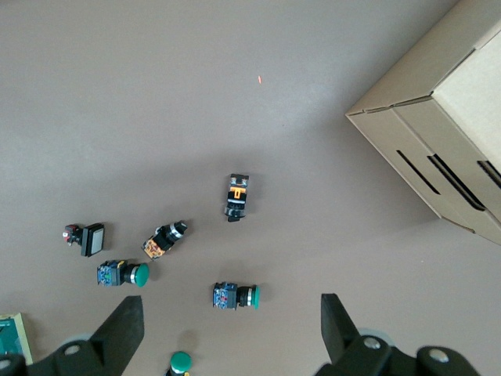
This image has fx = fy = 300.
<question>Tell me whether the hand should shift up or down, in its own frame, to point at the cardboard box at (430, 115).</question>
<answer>In the gripper's frame, the vertical direction toward the cardboard box at (430, 115) is up.</answer>
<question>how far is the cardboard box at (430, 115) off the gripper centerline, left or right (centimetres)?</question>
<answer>For the cardboard box at (430, 115): 16.8 cm to the right.</answer>
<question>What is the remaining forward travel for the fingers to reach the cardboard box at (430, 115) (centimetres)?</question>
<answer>11.0 cm in the pointing direction.</answer>
